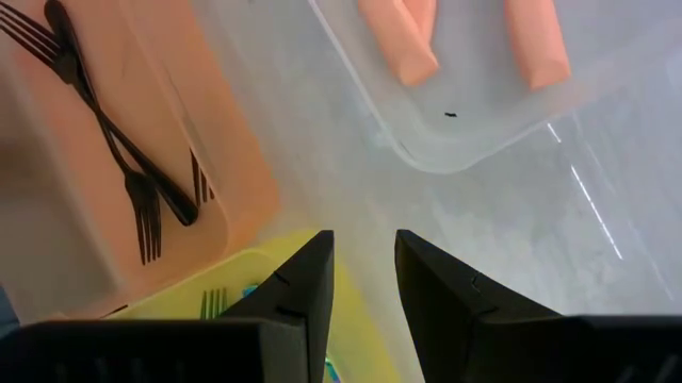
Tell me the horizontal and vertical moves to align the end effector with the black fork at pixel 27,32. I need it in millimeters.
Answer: 252 mm to the left / 76 mm up
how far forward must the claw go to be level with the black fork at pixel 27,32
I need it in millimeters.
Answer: about 195 mm
